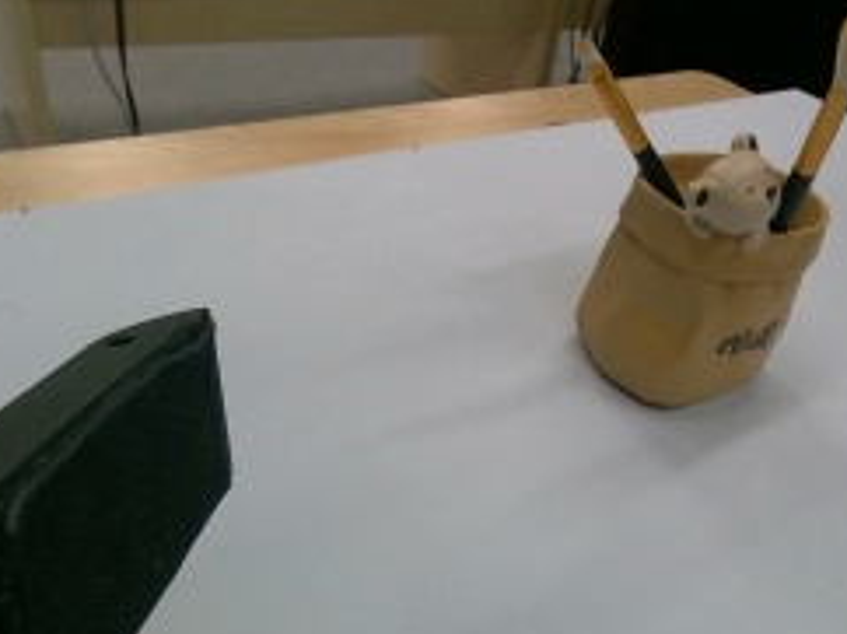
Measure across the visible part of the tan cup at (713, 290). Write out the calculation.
Physical span ≈ 7.5 cm
Endpoints: (605, 242), (785, 322)
Span in pixels = √((785 − 605)² + (322 − 242)²) = 197 px
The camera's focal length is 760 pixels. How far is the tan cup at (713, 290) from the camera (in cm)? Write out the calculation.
Depth = focal length × physical span / span in pixels = 760 × 7.5 / 197 = 28.9 cm
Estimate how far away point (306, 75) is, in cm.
234.3
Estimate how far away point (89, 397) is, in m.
0.070
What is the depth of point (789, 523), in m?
0.259
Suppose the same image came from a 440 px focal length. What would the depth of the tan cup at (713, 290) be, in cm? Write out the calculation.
Depth = focal length × physical span / span in pixels = 440 × 7.5 / 197 = 16.8 cm
